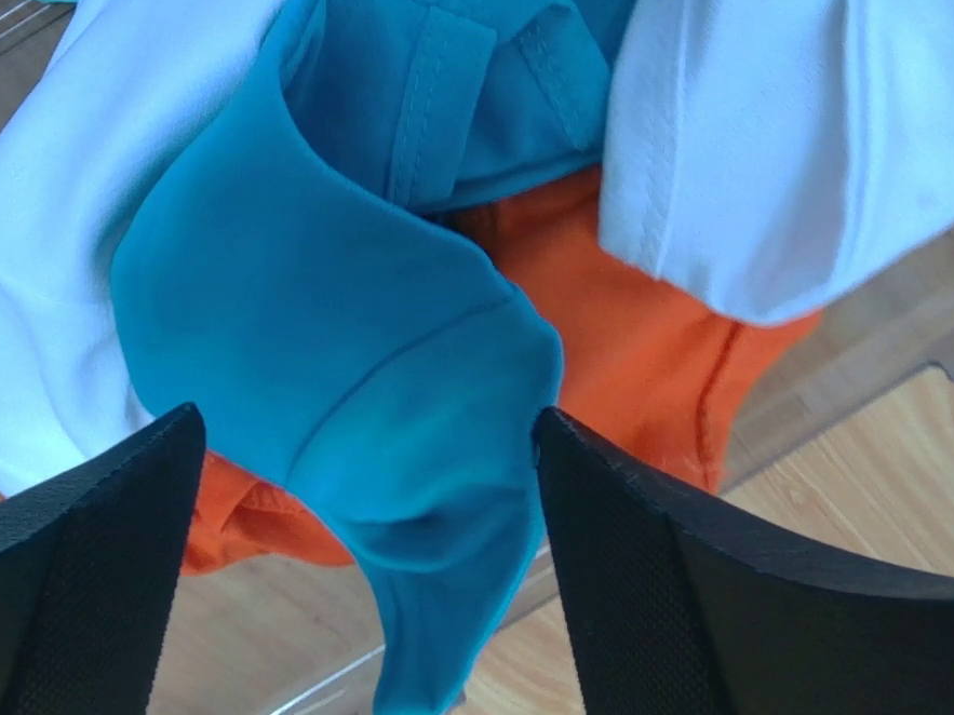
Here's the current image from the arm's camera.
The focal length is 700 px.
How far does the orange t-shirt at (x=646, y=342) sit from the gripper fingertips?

0.072 m

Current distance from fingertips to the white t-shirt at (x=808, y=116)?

0.105 m

